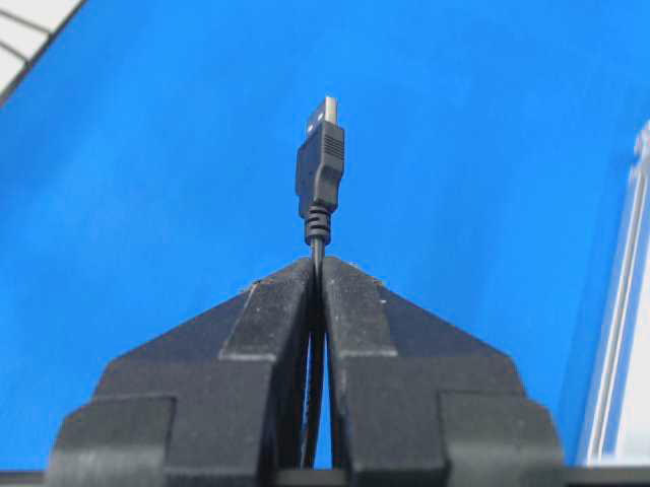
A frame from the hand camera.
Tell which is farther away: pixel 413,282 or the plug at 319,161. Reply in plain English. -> Checking pixel 413,282 against the plug at 319,161, the farther from the camera turns out to be pixel 413,282.
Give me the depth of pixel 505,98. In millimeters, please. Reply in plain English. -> Along the camera's viewing axis, pixel 505,98 is 290 mm out.
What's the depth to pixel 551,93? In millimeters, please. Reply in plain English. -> From where the picture was taken, pixel 551,93 is about 293 mm away.
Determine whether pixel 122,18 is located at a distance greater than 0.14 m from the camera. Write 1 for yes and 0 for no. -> 1
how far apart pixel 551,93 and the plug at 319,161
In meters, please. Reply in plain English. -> The direct distance between pixel 551,93 and the plug at 319,161 works out to 0.170 m.
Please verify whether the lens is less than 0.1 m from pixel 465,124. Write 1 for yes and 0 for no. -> 0
